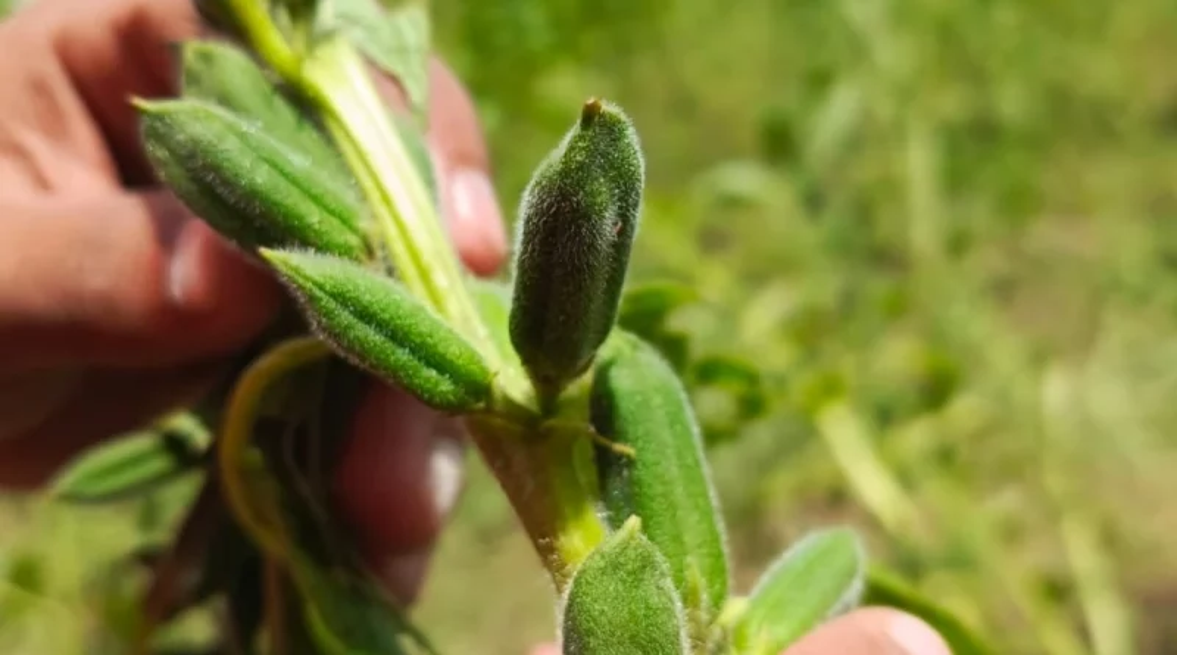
**Question:** Ignore everything else; how wide is the unripe sesame capsule at column 575, row 246? Round it. Write numbers in words.
**Answer:** one centimetre

**Question:** Work out how far the plant stem at column 390, row 183 is from the green stem at column 545, row 489. Round it. Write numbers in words.
**Answer:** three centimetres

**Question:** Does the plant stem at column 390, row 183 or the unripe sesame capsule at column 575, row 246 sit farther from the camera?
**Answer:** the plant stem

